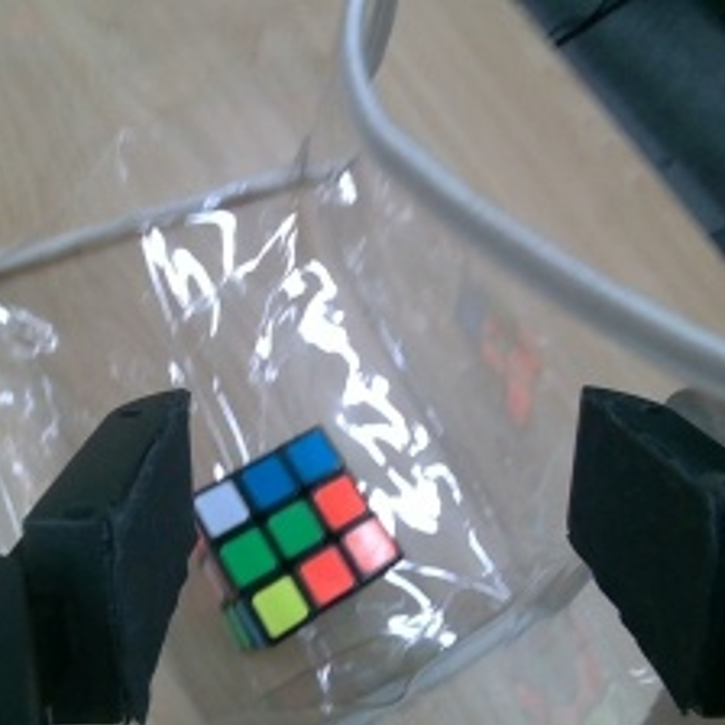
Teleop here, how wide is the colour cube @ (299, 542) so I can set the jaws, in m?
0.055 metres

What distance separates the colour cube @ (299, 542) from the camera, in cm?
23.6 centimetres

